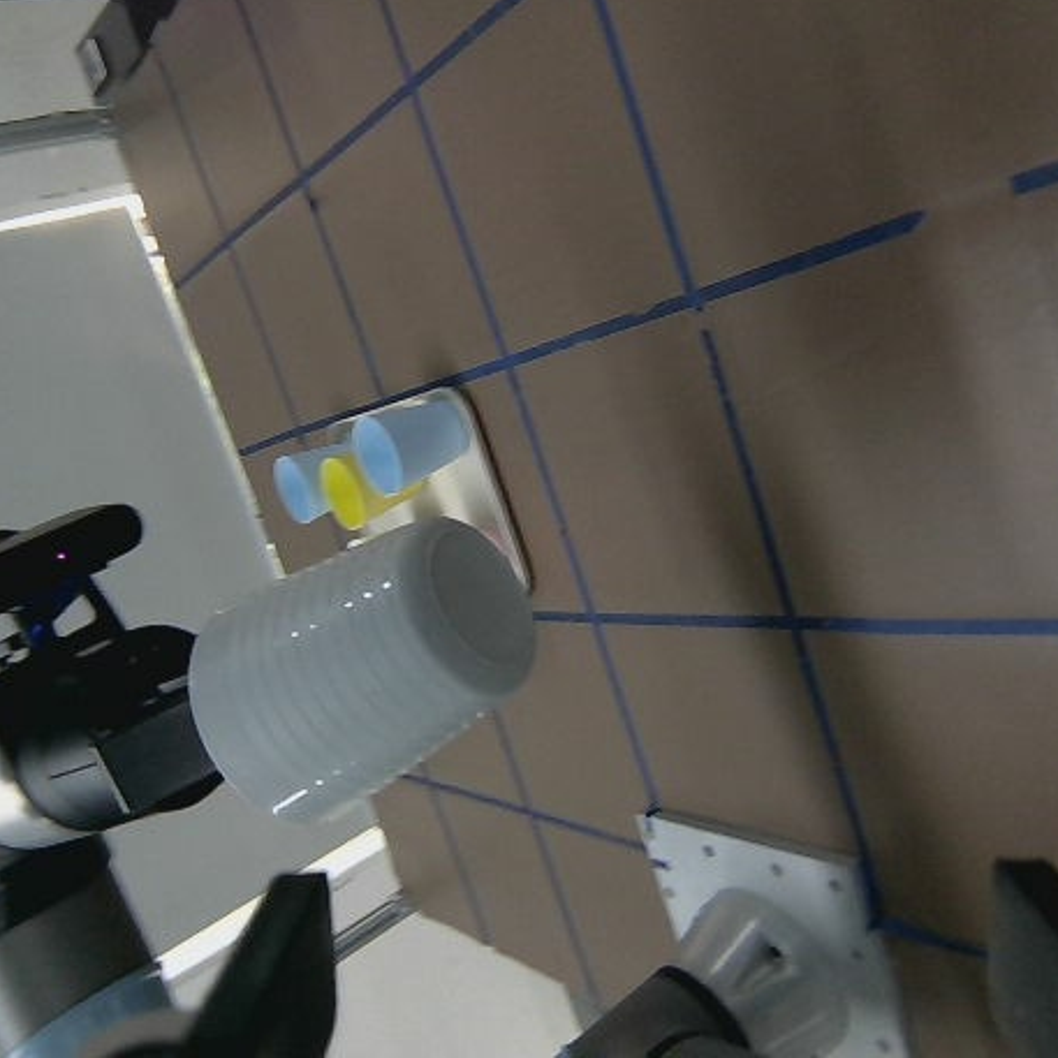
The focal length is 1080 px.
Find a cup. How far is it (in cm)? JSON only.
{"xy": [401, 443], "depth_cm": 95.9}
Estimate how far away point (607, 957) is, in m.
1.175
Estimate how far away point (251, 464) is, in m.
1.440
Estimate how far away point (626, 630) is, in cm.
93.1
